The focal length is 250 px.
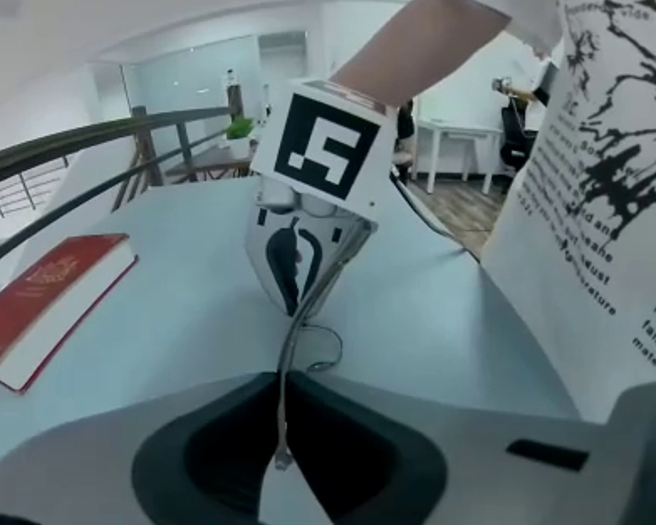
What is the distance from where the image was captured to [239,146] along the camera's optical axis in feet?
3.740

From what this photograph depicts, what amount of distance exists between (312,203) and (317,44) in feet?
17.111

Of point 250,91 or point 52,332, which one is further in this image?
point 250,91

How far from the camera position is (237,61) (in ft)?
12.384

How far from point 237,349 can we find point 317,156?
0.187 m

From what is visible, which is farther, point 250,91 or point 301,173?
point 250,91

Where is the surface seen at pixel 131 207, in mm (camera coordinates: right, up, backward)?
(-559, 161, -583)

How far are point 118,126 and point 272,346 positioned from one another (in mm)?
1155

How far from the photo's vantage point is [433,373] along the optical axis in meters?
0.210

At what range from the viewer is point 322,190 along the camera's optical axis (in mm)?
159

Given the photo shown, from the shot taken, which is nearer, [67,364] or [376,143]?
[376,143]

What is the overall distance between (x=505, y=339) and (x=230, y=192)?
644 millimetres

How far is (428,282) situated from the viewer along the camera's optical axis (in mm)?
315

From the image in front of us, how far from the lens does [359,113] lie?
0.130 meters

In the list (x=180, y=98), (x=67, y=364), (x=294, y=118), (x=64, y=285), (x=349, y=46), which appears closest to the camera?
(x=294, y=118)

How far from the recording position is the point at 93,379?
0.562ft

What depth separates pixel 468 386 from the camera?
0.197m

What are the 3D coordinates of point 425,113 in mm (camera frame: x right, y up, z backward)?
(1582, 2285, -3568)

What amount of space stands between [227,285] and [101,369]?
0.578 feet

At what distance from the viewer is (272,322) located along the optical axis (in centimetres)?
25.8

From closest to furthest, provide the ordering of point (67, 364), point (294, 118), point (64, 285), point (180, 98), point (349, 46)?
1. point (294, 118)
2. point (67, 364)
3. point (64, 285)
4. point (349, 46)
5. point (180, 98)

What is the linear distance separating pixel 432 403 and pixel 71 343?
383mm

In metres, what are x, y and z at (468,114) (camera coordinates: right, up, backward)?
(2.296, 2.269, -3.501)
